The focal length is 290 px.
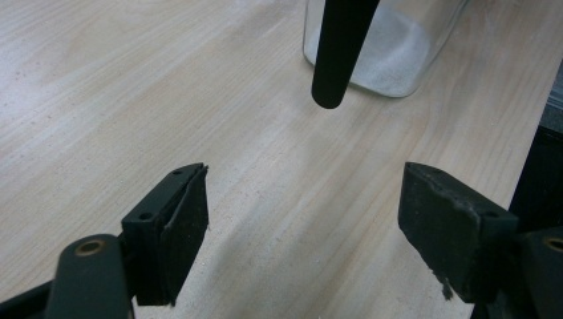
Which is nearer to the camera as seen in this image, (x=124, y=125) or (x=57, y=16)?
(x=124, y=125)

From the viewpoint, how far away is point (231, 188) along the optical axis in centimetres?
13.8

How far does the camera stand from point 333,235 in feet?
0.42

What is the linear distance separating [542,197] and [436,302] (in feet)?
0.69

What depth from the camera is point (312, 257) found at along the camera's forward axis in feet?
0.40

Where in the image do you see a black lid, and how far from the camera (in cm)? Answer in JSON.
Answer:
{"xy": [339, 49], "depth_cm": 11.3}

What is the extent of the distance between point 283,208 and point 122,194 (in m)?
0.08

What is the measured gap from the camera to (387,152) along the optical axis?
150mm

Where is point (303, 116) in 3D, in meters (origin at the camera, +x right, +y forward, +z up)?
(0.012, 0.160, 0.024)

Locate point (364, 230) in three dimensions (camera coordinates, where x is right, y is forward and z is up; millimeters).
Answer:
(37, 129, -32)

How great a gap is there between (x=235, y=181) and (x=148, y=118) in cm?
6.3

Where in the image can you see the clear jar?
(391,45)

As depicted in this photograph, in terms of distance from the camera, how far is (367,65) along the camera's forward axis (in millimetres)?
161

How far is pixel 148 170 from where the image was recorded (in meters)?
0.14

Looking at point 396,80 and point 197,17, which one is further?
point 197,17

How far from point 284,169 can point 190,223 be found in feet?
0.23

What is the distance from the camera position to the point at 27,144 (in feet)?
0.48

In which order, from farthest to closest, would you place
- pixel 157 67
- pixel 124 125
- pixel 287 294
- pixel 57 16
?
pixel 57 16
pixel 157 67
pixel 124 125
pixel 287 294

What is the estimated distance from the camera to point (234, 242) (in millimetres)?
125
